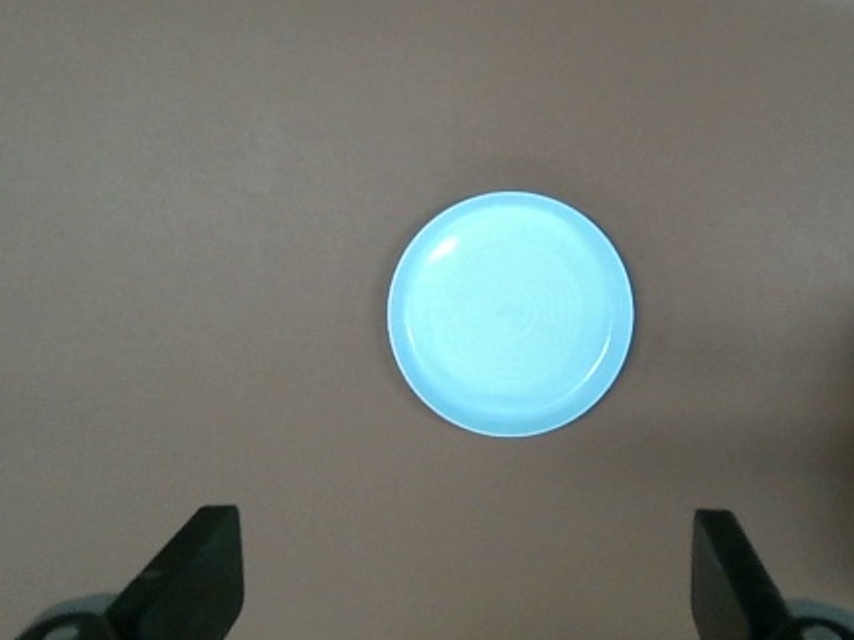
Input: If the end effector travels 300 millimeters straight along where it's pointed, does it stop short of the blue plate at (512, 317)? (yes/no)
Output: yes
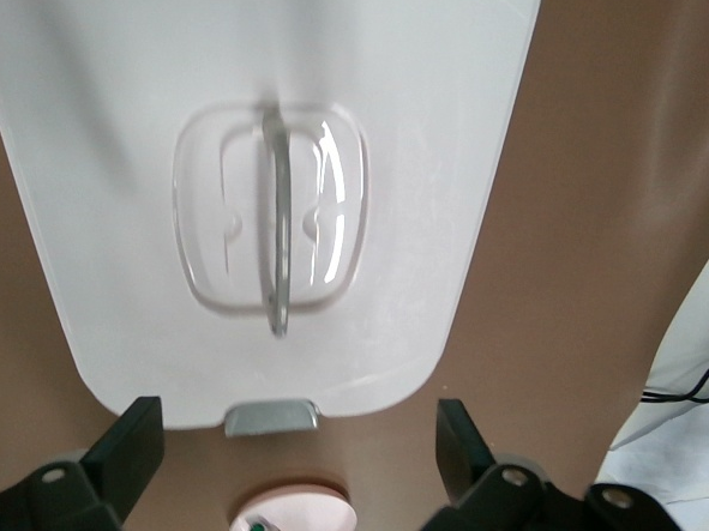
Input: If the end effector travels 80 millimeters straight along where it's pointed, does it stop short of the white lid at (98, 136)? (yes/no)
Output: no
